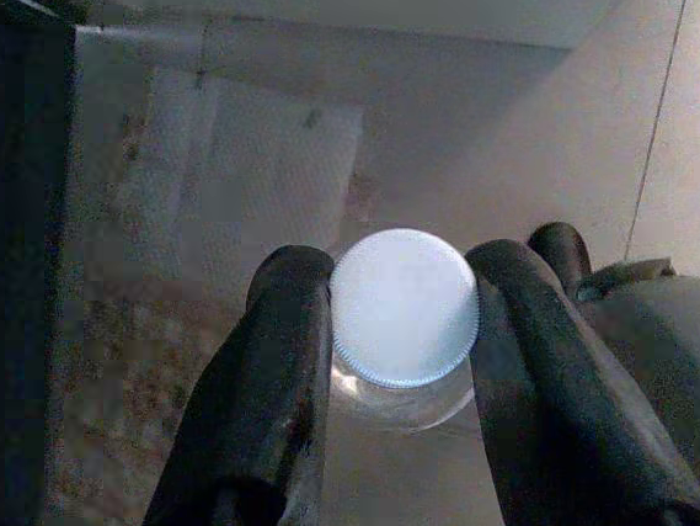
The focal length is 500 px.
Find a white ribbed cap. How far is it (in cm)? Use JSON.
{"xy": [404, 287], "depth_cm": 8.9}
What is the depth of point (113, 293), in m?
0.717
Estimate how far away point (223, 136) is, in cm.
66.1
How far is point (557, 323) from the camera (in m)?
0.069
